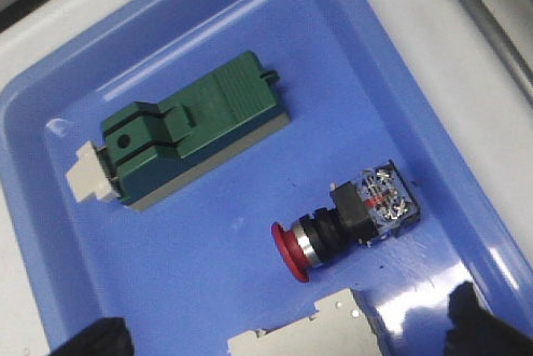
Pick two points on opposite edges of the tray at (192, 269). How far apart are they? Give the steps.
Physical size: about 26.3 cm
Edge pixels: (42, 318), (470, 175)
Apparent size = sqrt((470 - 42)^2 + (318 - 175)^2) = 451 px
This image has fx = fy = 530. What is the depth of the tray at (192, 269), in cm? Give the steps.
Depth = focal length * physical size / apparent size = 530 * 26.3 / 451 = 30.9 cm
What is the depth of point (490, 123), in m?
0.301
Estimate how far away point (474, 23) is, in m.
0.315
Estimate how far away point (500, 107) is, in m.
0.301
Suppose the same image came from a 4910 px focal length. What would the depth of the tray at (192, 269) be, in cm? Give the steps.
Depth = focal length * physical size / apparent size = 4910 * 26.3 / 451 = 286.3 cm
